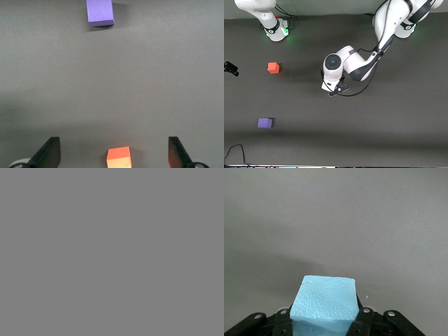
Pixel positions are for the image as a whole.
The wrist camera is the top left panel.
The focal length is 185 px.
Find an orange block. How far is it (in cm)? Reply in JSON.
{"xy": [119, 164], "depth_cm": 48.7}
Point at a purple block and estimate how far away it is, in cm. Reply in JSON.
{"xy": [99, 10], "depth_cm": 44.6}
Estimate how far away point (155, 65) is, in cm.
51.8
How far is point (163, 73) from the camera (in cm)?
52.0
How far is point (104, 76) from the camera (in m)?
0.52
